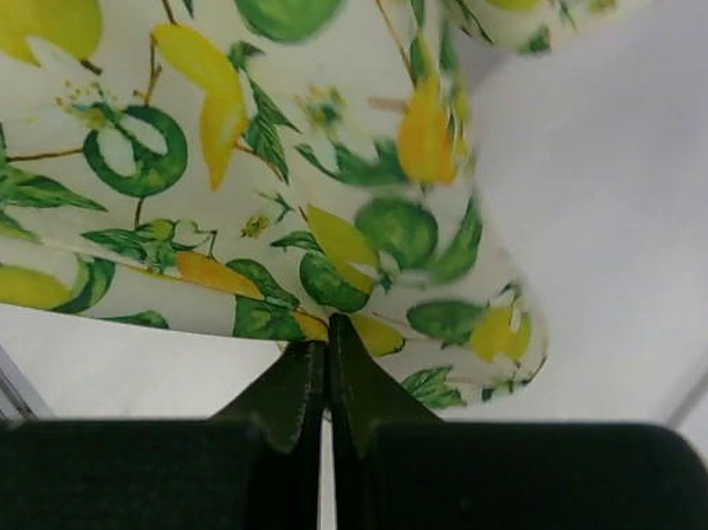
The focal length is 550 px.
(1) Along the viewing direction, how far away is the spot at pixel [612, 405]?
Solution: 14.6 inches.
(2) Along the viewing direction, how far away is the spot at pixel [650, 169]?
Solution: 17.0 inches.
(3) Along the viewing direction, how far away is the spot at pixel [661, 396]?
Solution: 14.6 inches.
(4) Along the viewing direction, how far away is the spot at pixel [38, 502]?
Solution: 1.2 inches.
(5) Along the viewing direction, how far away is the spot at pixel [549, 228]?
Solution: 16.5 inches.
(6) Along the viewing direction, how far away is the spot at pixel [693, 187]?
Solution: 16.7 inches.
